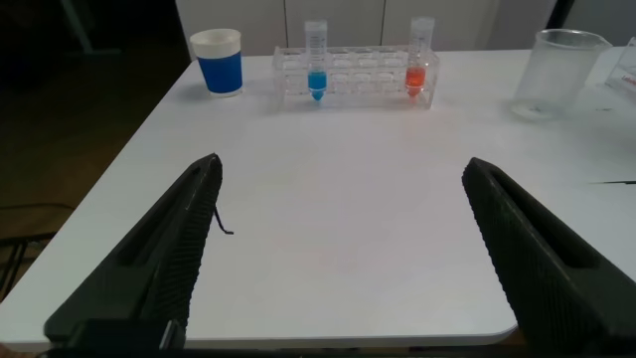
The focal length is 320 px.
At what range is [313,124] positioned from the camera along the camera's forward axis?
465mm

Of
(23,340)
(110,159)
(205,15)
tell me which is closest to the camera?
(23,340)

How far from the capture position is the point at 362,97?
490 mm

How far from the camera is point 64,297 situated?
0.887 feet

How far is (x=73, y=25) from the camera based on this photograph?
2800 mm

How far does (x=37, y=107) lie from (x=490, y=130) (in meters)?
2.739

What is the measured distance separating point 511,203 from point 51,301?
13.47 inches

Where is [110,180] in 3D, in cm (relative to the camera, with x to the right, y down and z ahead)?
(-24.2, 0.3, 38.3)

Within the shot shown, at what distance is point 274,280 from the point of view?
0.908ft

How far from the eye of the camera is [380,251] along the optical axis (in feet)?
0.974

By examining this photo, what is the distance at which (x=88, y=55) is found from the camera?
9.349 feet

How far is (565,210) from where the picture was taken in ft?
1.074

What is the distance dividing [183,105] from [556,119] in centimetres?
56.6

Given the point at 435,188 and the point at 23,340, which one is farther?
the point at 435,188

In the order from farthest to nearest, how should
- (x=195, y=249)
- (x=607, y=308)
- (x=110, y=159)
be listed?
(x=110, y=159), (x=195, y=249), (x=607, y=308)

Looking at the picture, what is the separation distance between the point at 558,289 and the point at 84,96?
2.810m

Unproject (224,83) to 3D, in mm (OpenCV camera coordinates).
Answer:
(-143, -154, 520)

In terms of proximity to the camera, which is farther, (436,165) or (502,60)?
(502,60)

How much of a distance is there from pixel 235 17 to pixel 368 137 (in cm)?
103.4

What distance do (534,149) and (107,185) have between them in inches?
20.79

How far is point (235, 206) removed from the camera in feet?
1.130

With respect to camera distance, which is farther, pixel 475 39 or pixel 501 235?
pixel 475 39

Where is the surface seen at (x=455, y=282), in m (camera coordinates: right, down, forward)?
(0.121, 0.089, 0.270)
